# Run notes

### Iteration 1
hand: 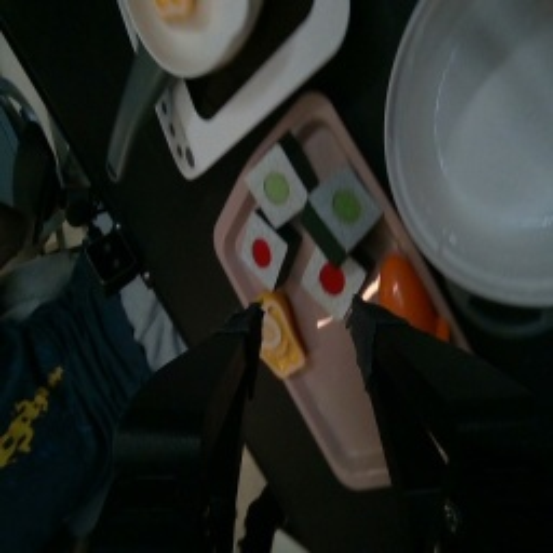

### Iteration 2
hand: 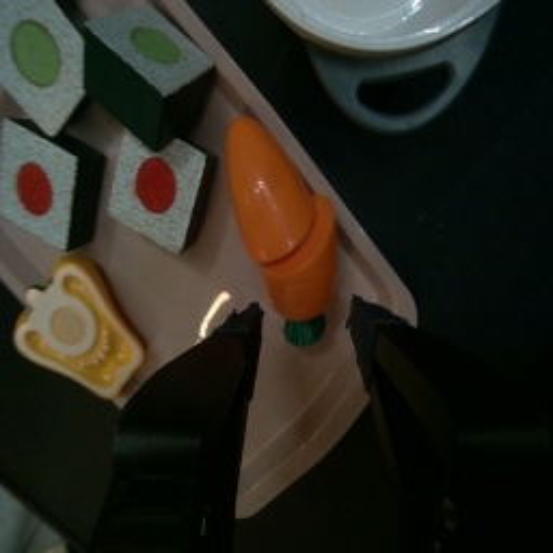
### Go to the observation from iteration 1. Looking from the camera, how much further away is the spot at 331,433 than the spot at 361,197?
about 0.090 meters

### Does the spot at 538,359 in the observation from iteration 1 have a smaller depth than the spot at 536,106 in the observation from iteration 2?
no

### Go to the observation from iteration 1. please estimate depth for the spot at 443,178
about 0.185 meters

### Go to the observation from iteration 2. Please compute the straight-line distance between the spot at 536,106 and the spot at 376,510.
about 0.186 meters

